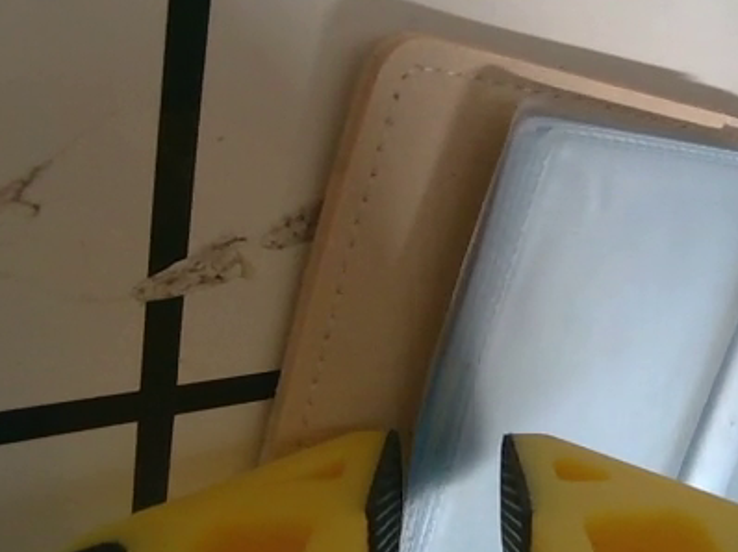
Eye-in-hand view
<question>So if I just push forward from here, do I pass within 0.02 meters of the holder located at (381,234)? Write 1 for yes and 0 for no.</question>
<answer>0</answer>
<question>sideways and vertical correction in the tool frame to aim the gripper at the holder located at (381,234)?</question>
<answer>left 0.008 meters, then up 0.030 meters</answer>
